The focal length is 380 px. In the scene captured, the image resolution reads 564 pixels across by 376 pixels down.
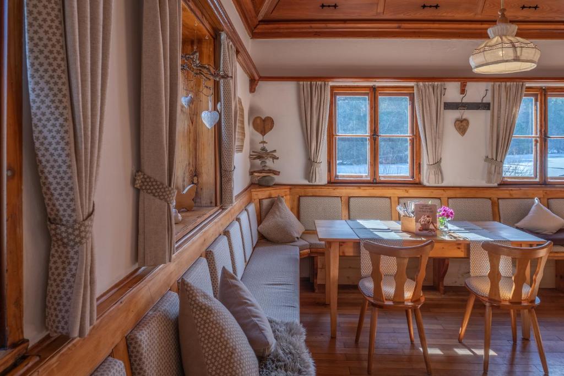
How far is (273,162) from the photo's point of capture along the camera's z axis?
16.2 feet

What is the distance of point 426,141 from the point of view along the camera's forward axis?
4.74 m

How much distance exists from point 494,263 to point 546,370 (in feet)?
2.63

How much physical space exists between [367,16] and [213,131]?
2713 millimetres

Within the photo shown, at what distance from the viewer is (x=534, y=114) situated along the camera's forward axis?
15.8 feet

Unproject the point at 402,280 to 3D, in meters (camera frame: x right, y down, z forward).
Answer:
(0.78, 0.60, 2.48)

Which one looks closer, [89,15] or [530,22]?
[89,15]

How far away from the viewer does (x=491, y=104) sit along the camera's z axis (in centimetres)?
470

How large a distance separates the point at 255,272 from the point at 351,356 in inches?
37.7

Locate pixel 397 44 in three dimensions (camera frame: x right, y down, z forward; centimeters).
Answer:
(144, -179, 481)

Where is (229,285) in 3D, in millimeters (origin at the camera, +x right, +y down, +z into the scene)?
(-245, 459, 1812)

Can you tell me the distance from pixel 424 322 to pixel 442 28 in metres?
3.46

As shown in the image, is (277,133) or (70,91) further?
(277,133)

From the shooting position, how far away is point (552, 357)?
9.10ft

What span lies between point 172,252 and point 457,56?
4.60 metres

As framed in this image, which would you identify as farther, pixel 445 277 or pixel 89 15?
pixel 445 277

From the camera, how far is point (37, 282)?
91cm

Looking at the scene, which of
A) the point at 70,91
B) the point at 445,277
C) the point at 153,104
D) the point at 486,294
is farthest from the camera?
the point at 445,277

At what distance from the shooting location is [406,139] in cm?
493

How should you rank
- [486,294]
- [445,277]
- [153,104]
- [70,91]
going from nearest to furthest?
[70,91]
[153,104]
[486,294]
[445,277]

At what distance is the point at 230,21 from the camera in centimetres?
305

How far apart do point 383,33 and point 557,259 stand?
10.5 feet

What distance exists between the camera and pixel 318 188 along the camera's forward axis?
480cm
